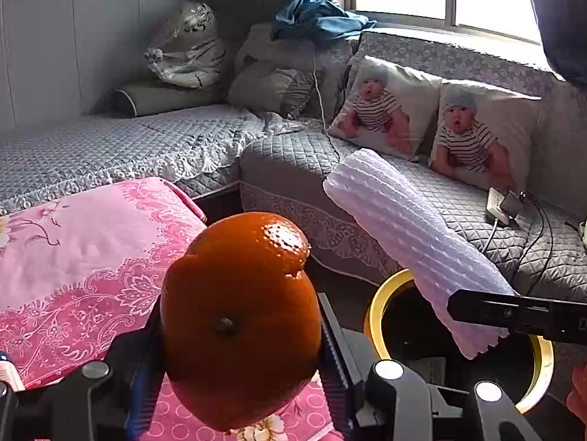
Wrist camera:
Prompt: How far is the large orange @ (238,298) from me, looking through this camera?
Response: Maybe 8.8 cm.

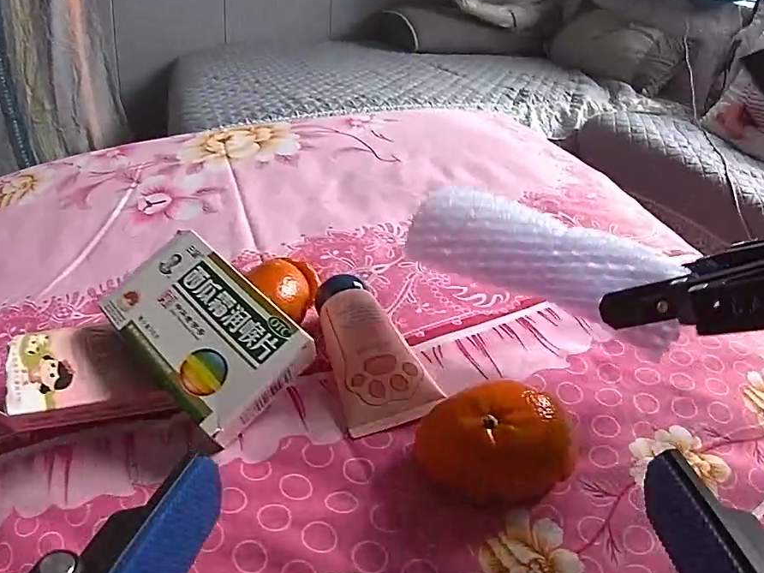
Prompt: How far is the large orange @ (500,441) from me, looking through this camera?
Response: Maybe 20.4 cm.

